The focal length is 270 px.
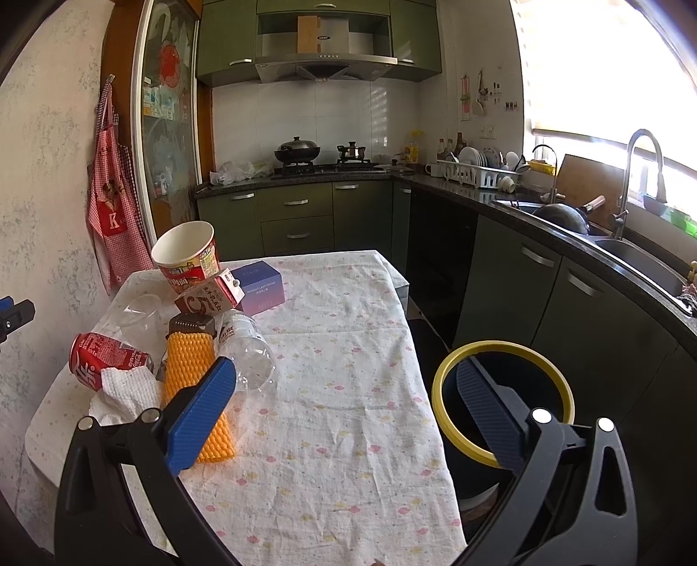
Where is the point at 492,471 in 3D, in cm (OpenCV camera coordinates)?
(21.0, 26.6, 27.1)

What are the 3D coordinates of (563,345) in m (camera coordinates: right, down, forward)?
(0.597, 0.165, 0.538)

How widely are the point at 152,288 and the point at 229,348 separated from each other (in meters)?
0.415

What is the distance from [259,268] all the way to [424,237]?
42.55 inches

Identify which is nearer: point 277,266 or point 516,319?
point 277,266

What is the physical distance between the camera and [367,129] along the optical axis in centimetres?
193.1

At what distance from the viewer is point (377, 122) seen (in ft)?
6.293

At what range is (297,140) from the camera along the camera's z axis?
64.33 inches

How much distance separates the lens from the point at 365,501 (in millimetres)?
173

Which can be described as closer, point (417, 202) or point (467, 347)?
point (467, 347)

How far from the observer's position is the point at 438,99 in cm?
161.9

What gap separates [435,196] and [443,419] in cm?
110.0

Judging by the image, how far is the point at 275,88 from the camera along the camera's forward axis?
1639 mm

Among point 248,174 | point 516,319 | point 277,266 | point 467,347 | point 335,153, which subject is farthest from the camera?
point 335,153

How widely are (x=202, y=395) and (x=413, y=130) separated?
8.008 feet

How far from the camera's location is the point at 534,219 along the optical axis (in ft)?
2.180

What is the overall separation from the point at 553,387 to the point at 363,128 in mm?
2177

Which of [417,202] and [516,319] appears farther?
[417,202]

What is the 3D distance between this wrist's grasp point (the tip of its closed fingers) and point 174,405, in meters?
0.083

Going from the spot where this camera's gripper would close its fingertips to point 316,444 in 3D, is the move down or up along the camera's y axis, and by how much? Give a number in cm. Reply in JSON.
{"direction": "down", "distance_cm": 11.8}

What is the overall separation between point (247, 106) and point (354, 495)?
2.310 m

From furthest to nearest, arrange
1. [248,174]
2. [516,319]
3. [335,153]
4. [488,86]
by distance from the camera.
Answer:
[335,153], [248,174], [488,86], [516,319]

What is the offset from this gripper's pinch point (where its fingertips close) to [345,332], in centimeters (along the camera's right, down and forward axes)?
(-0.1, 3.1, 25.2)

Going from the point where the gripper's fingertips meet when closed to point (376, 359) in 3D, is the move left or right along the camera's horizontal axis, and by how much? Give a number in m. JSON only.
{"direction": "right", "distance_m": 0.039}

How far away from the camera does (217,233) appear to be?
5.222ft

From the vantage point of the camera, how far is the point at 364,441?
0.748ft

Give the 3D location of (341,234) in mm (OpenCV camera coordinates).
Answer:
(-22, -342, 1759)
